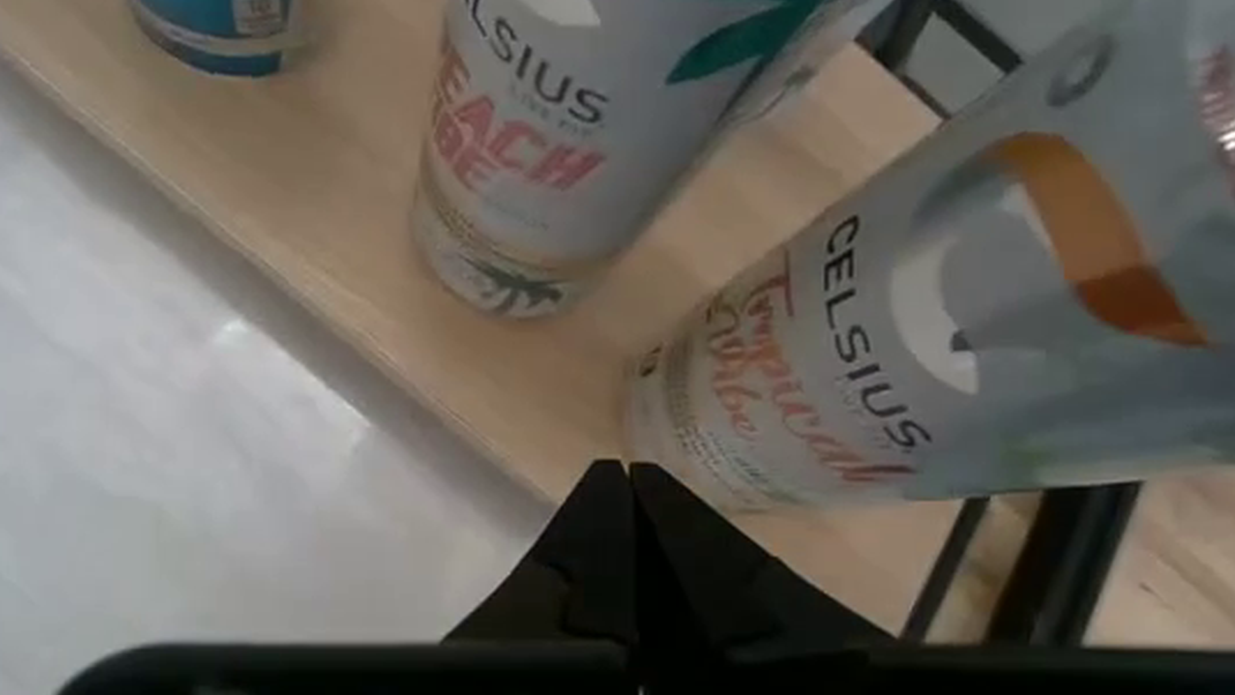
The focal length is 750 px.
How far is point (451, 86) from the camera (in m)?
0.131
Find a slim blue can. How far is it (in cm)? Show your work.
Location: (231, 3)
Edge pixels: (135, 11), (324, 11)
Span in the image = 324 − 135 = 189 px
Physical span ≈ 4.4 cm
Distance = focal length × physical span ÷ span in the image = 750 × 4.4 ÷ 189 = 17.5 cm
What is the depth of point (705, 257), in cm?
22.5
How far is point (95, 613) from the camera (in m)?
0.190
